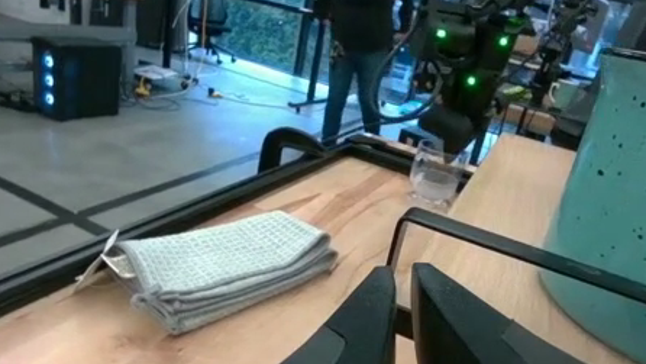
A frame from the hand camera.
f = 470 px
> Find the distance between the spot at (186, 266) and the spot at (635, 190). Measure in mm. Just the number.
322
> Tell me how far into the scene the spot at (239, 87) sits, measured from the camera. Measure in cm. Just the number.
493.2
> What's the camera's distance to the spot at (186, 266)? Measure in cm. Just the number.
38.3
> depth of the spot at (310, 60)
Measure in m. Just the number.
4.998
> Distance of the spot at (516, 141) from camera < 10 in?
No
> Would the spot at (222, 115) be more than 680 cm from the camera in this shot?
No
